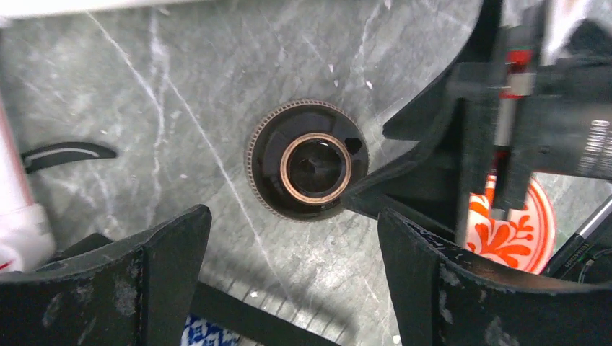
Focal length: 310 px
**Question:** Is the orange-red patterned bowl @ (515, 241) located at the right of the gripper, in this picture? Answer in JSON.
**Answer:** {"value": true}

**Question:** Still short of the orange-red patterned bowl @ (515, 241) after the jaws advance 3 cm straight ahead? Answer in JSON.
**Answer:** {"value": true}

